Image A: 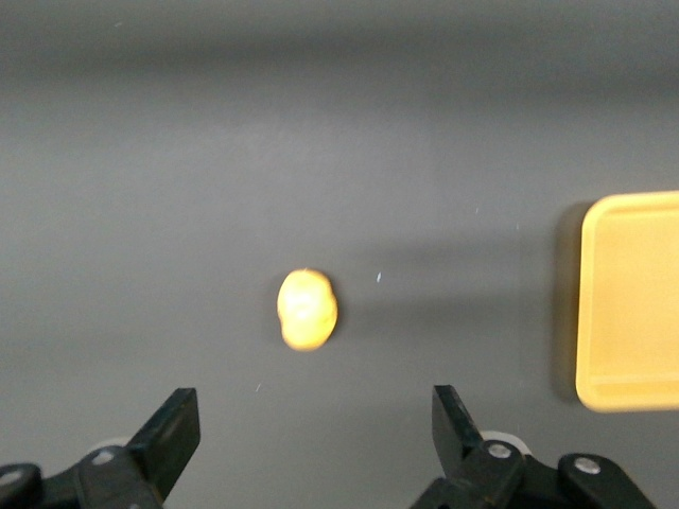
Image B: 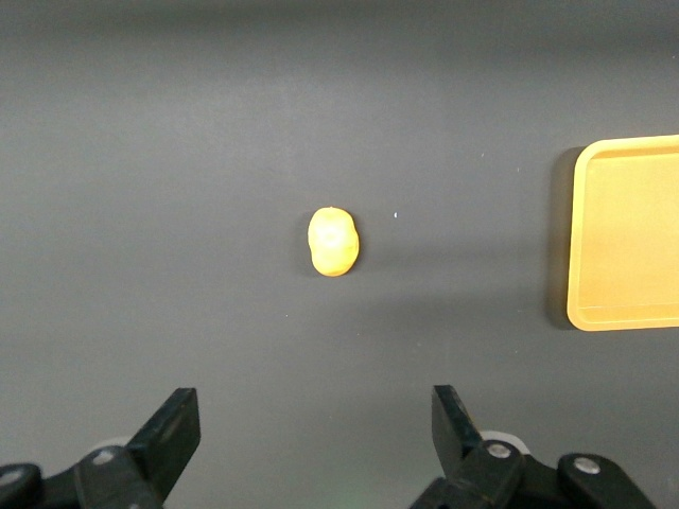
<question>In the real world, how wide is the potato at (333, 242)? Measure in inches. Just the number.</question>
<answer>2.8</answer>
